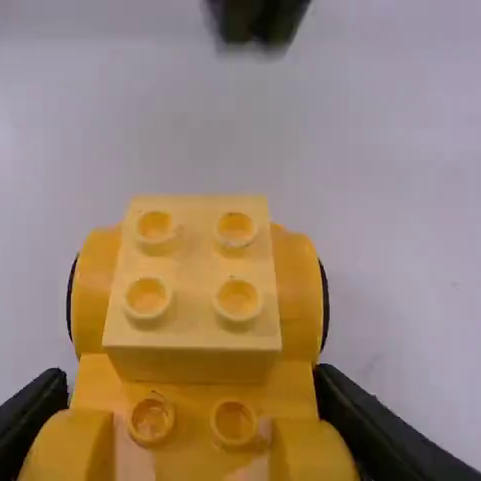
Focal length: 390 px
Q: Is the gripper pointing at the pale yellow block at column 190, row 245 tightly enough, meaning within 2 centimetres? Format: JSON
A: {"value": false}
